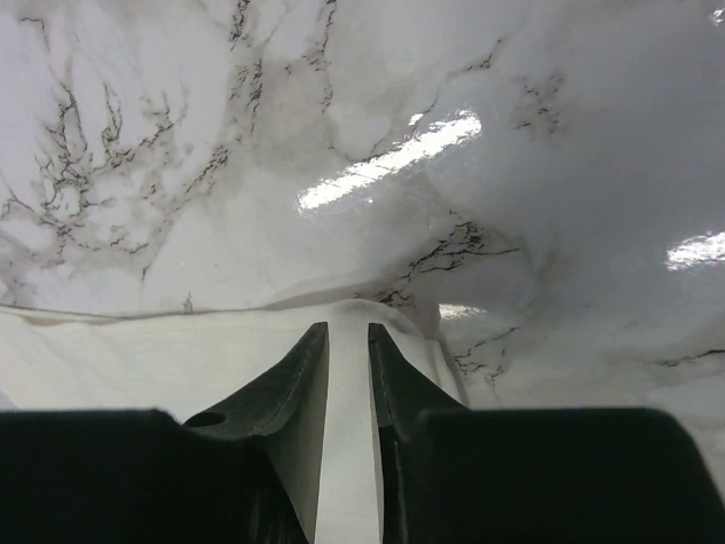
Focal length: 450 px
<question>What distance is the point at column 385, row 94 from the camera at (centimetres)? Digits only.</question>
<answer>12.9</answer>
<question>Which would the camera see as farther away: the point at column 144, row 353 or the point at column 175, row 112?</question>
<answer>point at column 144, row 353</answer>
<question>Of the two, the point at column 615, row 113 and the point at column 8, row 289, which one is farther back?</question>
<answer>point at column 8, row 289</answer>
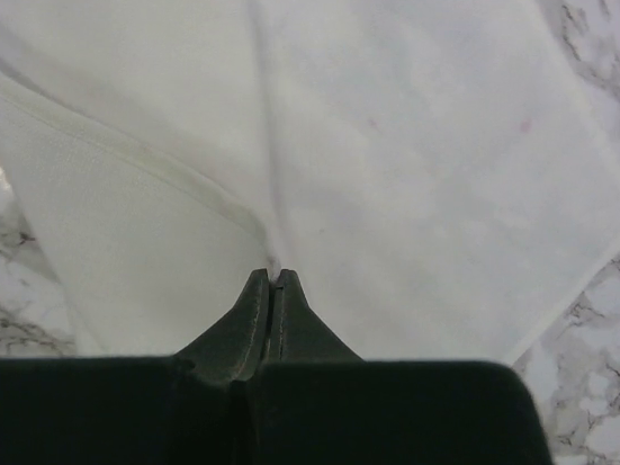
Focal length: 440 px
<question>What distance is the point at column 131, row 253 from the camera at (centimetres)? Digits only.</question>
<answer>20.1</answer>
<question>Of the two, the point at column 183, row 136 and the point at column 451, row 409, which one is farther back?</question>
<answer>point at column 183, row 136</answer>
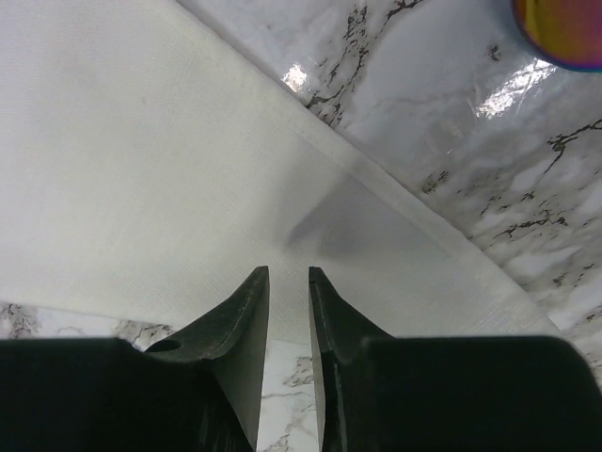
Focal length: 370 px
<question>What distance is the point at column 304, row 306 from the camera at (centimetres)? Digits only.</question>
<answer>17.9</answer>
